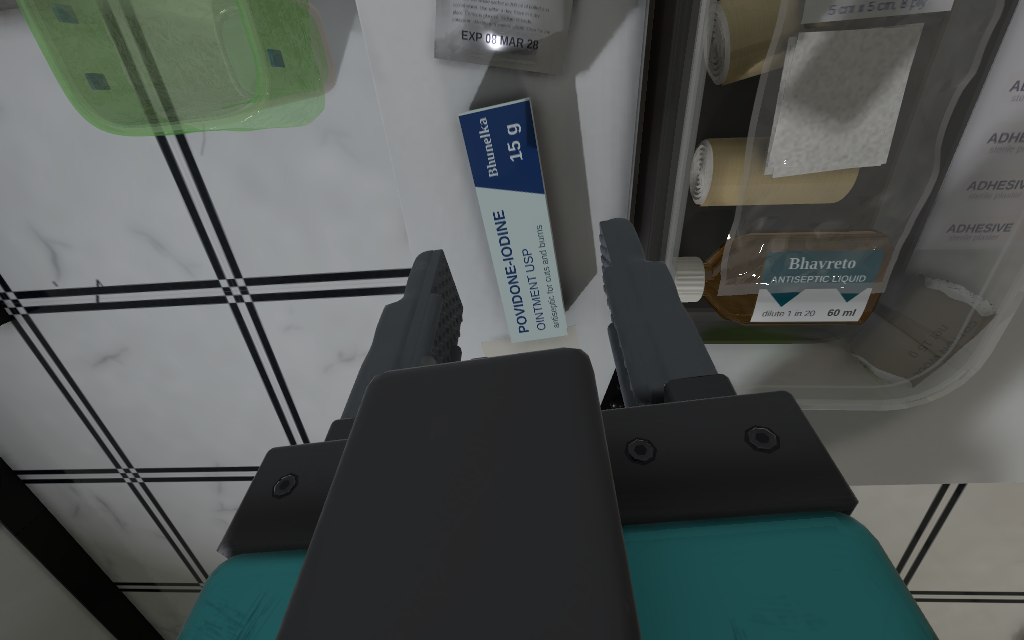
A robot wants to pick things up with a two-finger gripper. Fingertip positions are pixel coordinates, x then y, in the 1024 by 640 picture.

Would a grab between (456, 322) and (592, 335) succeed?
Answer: No

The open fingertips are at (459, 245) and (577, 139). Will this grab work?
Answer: Yes

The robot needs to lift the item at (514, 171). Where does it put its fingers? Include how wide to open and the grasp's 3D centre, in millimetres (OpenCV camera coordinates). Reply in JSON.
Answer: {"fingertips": [[472, 233], [571, 215]], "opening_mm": 54, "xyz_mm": [5, -50, 226]}

